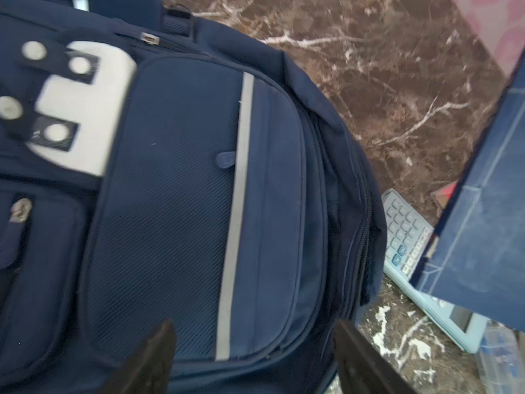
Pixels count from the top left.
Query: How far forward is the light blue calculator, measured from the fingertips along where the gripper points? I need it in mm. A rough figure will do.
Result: 153 millimeters
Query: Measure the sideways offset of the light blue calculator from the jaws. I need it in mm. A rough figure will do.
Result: 183 millimeters right
